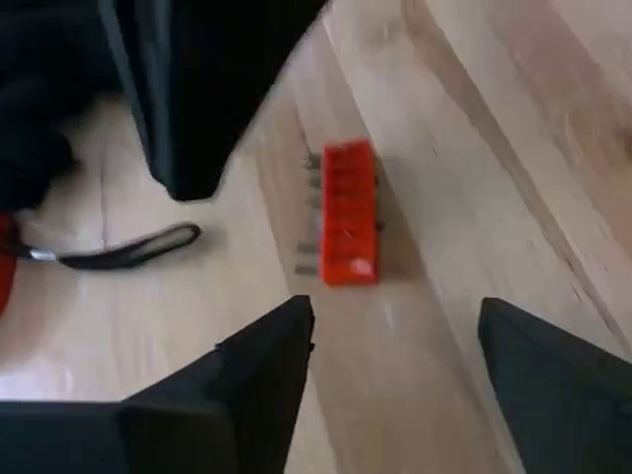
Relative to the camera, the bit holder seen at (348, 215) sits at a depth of 135 millimetres.
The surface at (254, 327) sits 85 millimetres from the camera.
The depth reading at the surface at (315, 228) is 145 millimetres.
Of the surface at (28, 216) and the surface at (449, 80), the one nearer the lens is the surface at (449, 80).
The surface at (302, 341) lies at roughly 87 millimetres from the camera.
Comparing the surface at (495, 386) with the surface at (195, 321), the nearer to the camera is the surface at (495, 386).
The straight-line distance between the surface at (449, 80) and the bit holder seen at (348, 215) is 67 millimetres.
